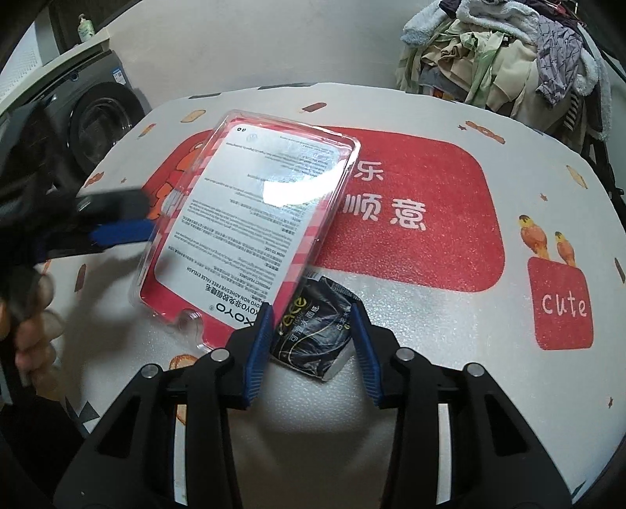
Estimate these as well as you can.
Of pixel (412,55) and pixel (345,427), the camera is closer to pixel (345,427).
Looking through the camera, the black packet at (313,333) is about 4.9 inches away.
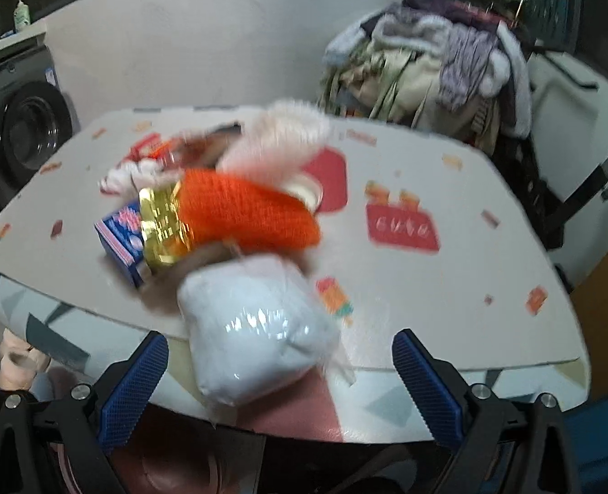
Of pixel (348,471) and the white bag at (256,328), the camera is closer to the white bag at (256,328).
Looking through the camera, pixel (392,444) is about 7.1 inches away.
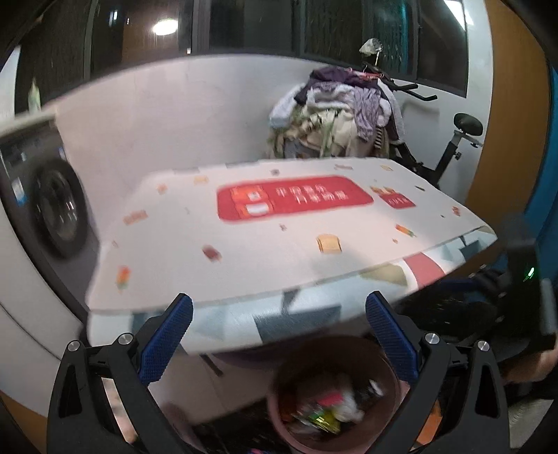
Of the table at (296,199) and pixel (148,275), the camera is closer to pixel (148,275).
Looking through the camera, pixel (453,222) is about 17.0 inches away.
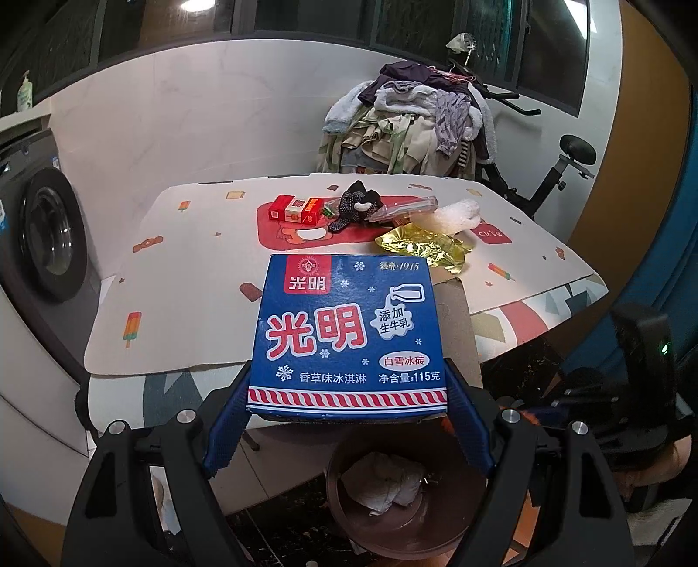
Of the cream mat at (196,271) and the brown bin at (392,519), the camera is closer to the cream mat.
Looking through the camera, the blue ice-cream box at (349,331) is about 4.4 inches away.
